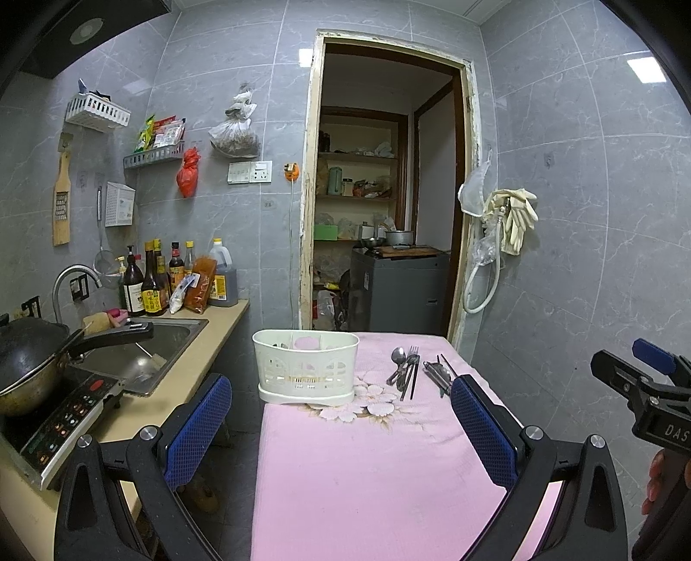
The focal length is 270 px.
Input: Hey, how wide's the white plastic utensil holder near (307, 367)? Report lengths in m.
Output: around 0.173 m
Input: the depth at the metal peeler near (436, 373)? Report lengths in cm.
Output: around 54.7 cm
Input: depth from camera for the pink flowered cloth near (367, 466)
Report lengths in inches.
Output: around 13.0 in
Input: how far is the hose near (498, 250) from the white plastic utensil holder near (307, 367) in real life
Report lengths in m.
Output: around 0.870 m
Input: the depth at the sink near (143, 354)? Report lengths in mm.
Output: around 675 mm
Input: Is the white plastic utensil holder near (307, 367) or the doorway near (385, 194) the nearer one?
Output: the white plastic utensil holder
